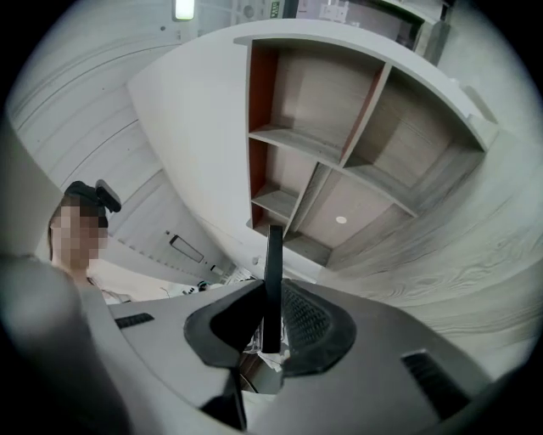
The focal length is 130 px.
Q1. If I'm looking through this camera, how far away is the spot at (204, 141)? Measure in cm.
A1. 63.1 cm

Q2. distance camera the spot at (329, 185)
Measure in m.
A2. 0.460 m

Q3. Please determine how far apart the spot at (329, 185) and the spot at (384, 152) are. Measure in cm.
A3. 22.3 cm

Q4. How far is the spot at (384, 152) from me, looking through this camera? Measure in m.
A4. 0.274 m

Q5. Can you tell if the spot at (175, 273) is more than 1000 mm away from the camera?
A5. Yes

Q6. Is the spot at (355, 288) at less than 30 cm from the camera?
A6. No

